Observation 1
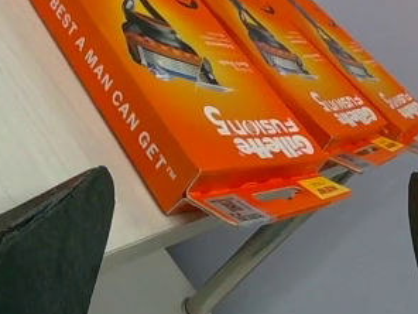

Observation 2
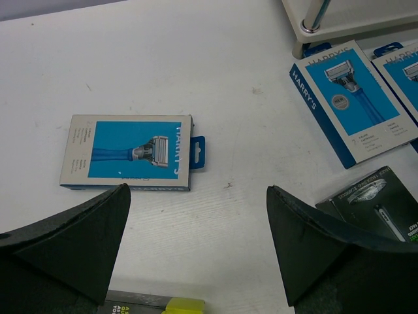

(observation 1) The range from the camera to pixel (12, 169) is 19 centimetres.
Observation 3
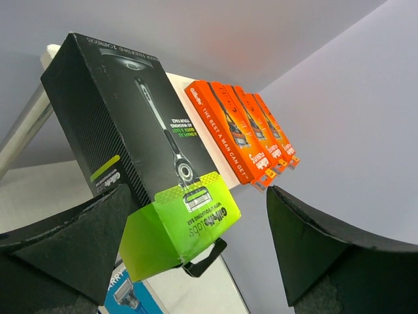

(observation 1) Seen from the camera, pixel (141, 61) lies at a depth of 23 centimetres.
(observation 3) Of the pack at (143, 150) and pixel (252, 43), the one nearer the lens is the pack at (143, 150).
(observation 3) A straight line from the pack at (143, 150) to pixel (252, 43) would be 39 centimetres long.
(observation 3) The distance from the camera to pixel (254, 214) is 81 centimetres.
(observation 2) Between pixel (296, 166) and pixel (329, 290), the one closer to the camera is pixel (329, 290).
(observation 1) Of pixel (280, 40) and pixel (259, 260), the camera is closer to pixel (280, 40).
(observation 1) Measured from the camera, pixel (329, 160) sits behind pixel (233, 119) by 5 centimetres.
